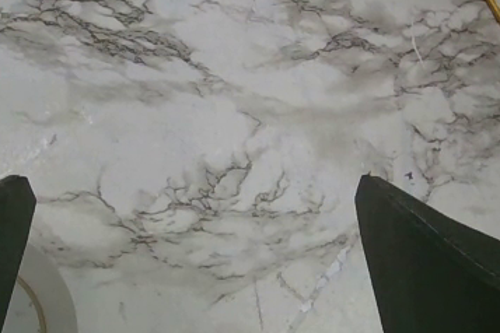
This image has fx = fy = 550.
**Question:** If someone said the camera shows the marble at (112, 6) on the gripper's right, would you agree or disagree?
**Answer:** disagree

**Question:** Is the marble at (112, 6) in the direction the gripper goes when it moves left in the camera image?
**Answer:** yes

